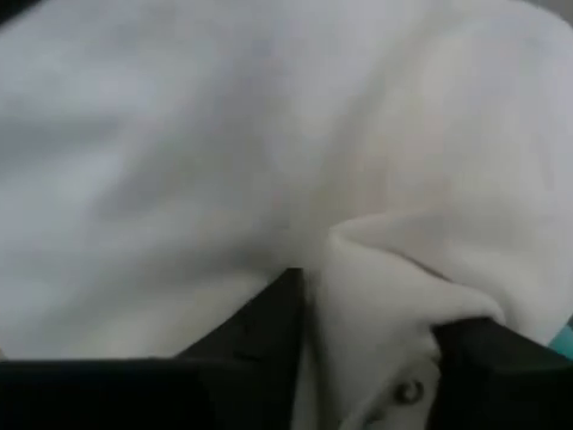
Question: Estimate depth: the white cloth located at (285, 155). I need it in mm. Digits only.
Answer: 113

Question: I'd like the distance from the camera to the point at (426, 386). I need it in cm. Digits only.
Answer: 7

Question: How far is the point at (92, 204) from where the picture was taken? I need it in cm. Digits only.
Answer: 11

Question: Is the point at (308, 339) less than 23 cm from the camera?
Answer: Yes.

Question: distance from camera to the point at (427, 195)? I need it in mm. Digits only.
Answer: 97

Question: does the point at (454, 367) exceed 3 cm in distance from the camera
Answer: Yes.

